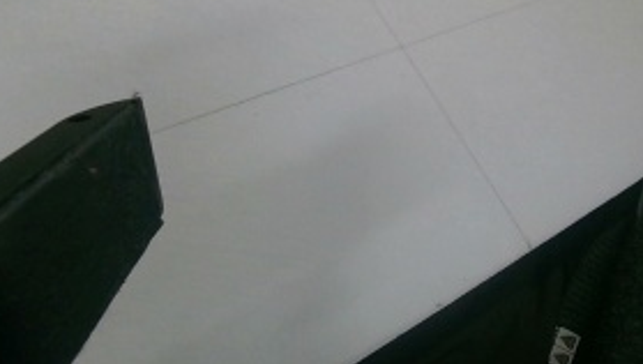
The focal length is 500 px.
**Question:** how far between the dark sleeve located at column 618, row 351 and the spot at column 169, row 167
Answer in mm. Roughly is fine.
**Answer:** 190

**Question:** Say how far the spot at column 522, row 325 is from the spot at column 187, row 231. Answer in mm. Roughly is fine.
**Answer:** 133

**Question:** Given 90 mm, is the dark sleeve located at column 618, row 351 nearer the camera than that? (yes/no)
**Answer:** No.

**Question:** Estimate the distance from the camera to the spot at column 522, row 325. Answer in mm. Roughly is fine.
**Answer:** 194

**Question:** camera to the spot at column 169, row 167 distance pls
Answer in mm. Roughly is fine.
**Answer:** 186

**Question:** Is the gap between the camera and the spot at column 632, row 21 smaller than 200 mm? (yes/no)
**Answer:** No.

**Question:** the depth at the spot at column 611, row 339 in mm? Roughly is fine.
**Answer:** 196

